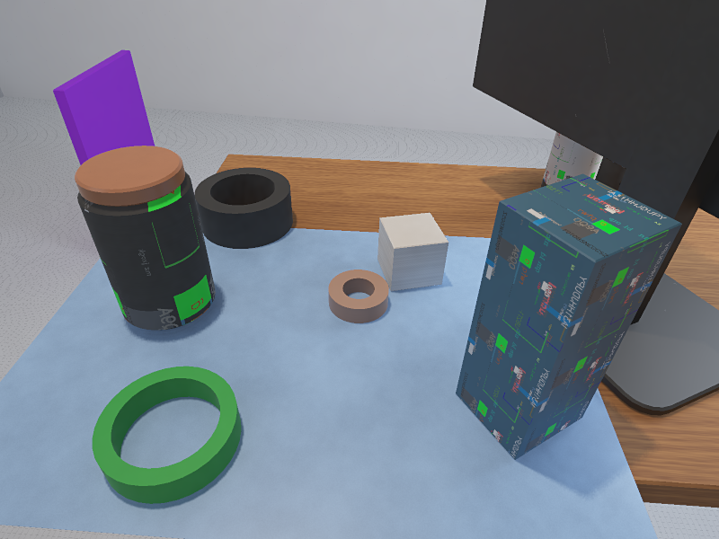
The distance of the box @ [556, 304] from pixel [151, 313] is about 34.1 cm.
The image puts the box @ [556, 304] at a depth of 27.4 cm.
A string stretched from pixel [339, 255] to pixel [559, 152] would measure 29.4 cm.
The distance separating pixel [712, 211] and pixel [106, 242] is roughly 48.1 cm.
